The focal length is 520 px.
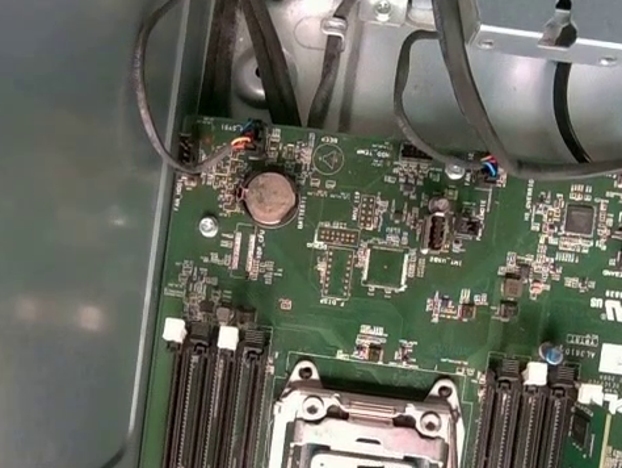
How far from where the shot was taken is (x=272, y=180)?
20.5 centimetres

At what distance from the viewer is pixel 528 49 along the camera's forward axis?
0.431ft

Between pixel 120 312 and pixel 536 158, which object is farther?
pixel 536 158

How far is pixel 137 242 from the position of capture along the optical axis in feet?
0.639

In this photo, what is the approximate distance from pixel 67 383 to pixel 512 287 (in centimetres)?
16.0

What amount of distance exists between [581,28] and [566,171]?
80mm

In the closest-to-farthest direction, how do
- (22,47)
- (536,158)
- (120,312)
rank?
(22,47) < (120,312) < (536,158)

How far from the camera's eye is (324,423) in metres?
0.198

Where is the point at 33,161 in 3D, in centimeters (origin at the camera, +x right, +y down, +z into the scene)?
(-6.6, -1.7, 13.0)

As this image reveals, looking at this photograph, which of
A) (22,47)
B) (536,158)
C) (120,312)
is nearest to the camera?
(22,47)

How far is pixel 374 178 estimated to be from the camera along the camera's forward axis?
0.208m

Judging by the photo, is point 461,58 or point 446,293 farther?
point 446,293

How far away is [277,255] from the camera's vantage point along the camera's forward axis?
8.27 inches

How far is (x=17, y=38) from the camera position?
120 mm

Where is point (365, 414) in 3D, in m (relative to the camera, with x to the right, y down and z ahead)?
(0.021, 0.071, 0.198)

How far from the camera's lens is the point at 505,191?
0.203m

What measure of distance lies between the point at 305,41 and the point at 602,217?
145 millimetres

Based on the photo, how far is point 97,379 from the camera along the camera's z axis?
17.6cm

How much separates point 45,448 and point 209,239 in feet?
0.309

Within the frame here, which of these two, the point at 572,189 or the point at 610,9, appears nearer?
the point at 610,9

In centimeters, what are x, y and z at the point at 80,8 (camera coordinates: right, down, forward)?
(-6.0, -5.9, 14.4)

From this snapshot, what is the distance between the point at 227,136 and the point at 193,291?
64mm

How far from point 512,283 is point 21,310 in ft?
0.542
